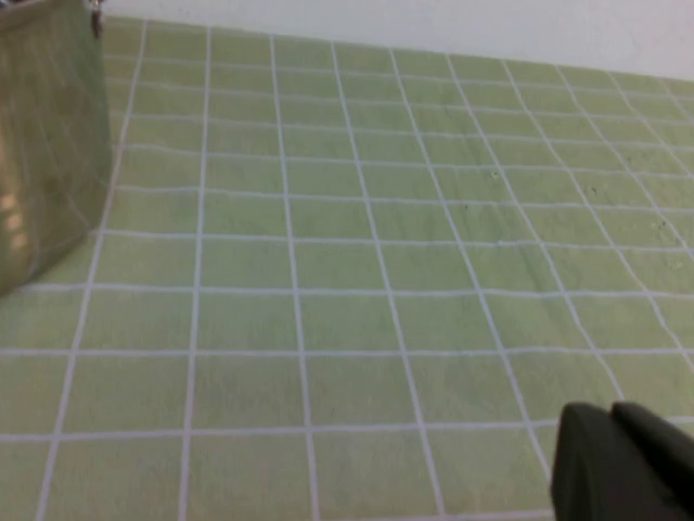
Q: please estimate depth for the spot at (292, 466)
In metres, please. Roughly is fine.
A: 0.27 metres
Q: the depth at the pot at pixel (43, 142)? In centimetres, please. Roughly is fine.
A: 28 centimetres
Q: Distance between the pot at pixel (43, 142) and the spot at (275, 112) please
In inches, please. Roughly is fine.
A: 8 inches
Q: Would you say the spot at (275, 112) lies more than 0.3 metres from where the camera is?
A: yes
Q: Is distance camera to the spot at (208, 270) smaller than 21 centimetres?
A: no
